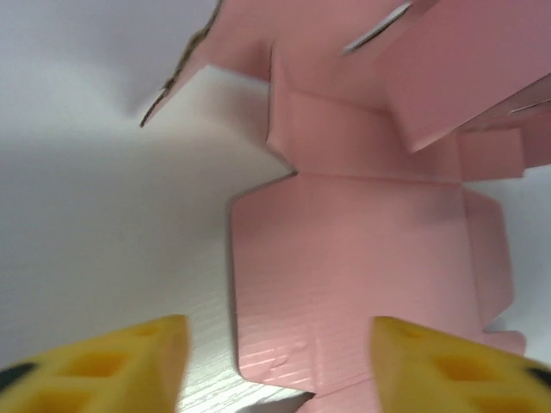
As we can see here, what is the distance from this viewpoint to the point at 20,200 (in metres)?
0.101

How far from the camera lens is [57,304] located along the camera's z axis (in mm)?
103

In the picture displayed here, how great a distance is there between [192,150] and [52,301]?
0.228ft

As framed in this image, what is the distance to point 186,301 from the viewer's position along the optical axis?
0.124 meters

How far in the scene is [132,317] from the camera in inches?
4.47

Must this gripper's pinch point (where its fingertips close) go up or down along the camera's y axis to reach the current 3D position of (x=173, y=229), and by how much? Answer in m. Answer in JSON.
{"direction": "up", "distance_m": 0.026}

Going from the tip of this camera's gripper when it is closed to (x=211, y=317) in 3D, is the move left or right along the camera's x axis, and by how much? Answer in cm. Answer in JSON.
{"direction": "left", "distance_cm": 2.5}

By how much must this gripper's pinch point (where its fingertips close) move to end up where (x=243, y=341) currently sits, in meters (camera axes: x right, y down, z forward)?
(-0.014, 0.019, 0.040)

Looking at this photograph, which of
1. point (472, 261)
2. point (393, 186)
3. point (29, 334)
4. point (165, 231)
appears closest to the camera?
point (29, 334)

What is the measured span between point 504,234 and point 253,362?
0.218 m

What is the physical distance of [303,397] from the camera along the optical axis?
0.144 metres

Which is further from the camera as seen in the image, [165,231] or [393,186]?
[393,186]

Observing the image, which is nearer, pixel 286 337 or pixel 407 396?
pixel 407 396

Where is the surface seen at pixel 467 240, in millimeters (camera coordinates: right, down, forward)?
(130, 23, 224)

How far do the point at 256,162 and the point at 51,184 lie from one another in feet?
0.252

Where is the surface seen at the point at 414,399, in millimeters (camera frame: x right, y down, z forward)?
(28, 37, 65)

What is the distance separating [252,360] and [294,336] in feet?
0.071

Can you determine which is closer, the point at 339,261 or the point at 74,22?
the point at 74,22

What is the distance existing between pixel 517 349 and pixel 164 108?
0.276 meters

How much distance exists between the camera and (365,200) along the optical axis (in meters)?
0.179

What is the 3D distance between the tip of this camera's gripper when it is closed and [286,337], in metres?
0.055

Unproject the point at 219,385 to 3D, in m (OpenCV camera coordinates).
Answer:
(-0.020, 0.067, 0.126)

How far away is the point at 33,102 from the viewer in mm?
106

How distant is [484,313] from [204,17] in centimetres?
24.2

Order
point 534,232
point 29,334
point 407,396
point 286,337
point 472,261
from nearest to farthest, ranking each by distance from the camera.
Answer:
1. point 407,396
2. point 29,334
3. point 286,337
4. point 472,261
5. point 534,232

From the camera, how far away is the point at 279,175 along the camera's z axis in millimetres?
153

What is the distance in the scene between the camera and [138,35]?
0.127m
